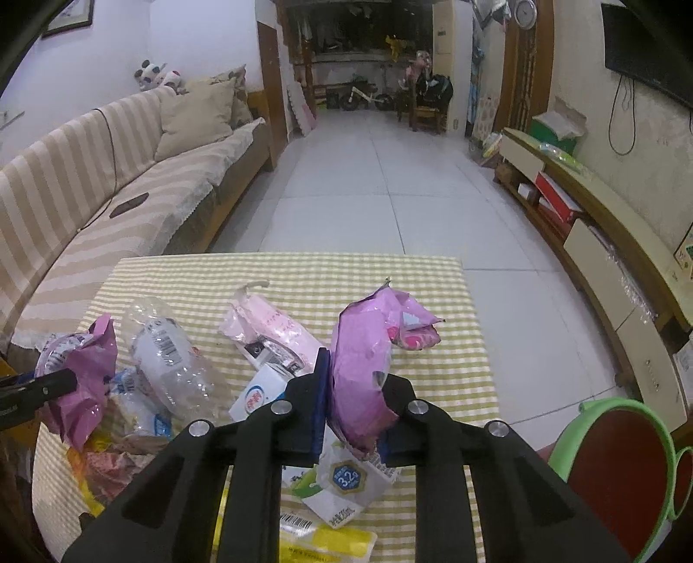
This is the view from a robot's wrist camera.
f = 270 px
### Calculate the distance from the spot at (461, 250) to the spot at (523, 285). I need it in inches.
Close to 11.8 in.

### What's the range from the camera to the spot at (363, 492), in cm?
Close to 11.7 cm.

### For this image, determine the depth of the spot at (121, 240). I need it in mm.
491 mm.

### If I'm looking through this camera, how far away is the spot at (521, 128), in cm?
Its depth is about 143.8 cm.

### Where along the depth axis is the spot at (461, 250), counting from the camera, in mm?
Its depth is about 1024 mm.

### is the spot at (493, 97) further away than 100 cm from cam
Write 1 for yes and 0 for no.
1

